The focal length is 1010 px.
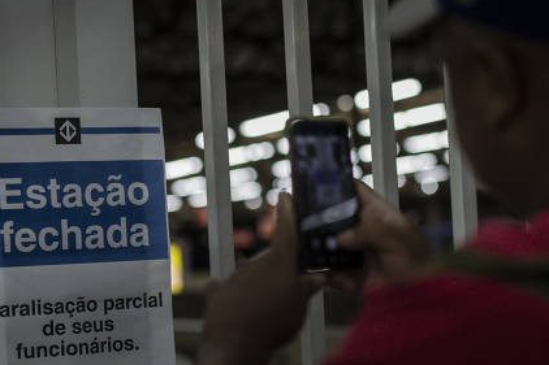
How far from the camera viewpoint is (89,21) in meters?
1.81

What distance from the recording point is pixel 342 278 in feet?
4.61

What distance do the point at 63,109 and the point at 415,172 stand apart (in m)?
20.8

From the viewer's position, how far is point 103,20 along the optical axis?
1.82 metres

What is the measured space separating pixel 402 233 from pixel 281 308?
0.81 ft

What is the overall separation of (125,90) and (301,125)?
441mm

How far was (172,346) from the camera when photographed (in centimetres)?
176

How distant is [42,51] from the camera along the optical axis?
1779 mm

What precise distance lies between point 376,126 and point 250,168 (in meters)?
17.9

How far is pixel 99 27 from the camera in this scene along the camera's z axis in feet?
5.97

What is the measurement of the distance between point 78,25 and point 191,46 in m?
14.1

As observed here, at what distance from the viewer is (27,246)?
1690 mm

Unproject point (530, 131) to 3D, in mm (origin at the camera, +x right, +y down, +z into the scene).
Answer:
(245, -48, 984)

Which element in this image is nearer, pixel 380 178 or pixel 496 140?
pixel 496 140

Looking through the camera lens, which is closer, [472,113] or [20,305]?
[472,113]

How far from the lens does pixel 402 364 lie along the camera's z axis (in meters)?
0.83

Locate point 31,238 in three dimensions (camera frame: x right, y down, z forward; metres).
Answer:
(-0.41, 0.09, 1.69)

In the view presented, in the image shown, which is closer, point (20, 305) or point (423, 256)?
point (423, 256)

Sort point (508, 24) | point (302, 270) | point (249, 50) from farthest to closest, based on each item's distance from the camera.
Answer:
point (249, 50), point (302, 270), point (508, 24)

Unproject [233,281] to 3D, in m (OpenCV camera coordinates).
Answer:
(-0.05, 0.12, 1.22)

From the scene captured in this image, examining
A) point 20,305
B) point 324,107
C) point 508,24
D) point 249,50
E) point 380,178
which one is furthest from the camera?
point 249,50

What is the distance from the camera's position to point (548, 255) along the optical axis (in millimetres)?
872

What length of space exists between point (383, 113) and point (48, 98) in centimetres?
67
